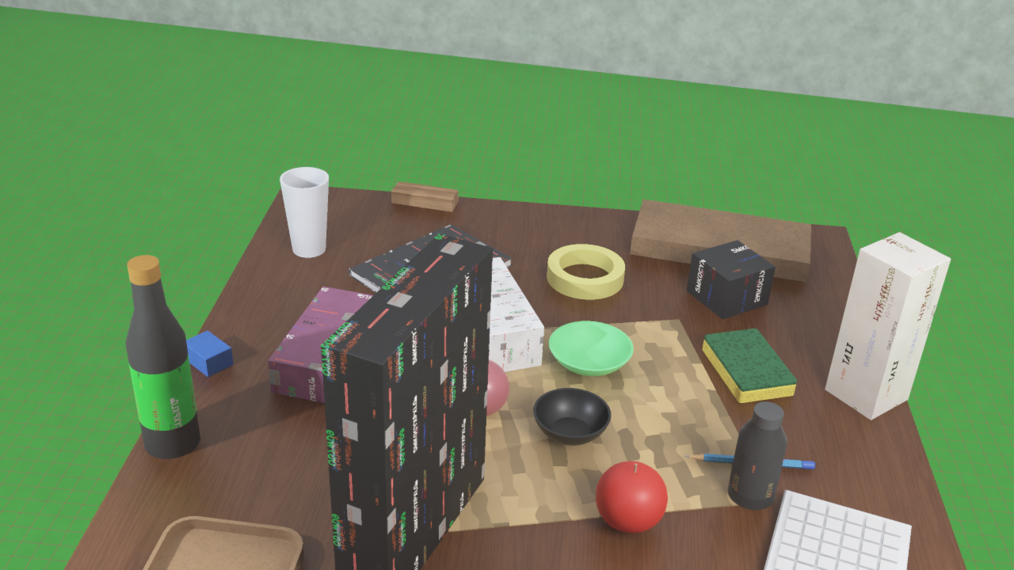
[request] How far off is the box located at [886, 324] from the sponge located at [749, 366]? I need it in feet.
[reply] 0.6
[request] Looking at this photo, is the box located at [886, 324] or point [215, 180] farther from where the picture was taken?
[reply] point [215, 180]
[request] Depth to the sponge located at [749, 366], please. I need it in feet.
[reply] 4.3
